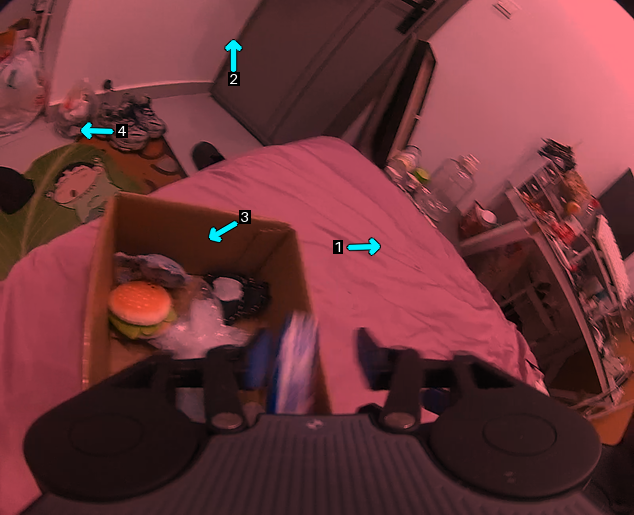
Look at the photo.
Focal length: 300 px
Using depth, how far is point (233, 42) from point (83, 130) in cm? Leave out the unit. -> 88.7
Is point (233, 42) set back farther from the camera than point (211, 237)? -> yes
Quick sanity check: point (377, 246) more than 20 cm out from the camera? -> yes
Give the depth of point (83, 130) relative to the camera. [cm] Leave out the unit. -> 72.5
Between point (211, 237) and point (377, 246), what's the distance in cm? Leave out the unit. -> 31.8
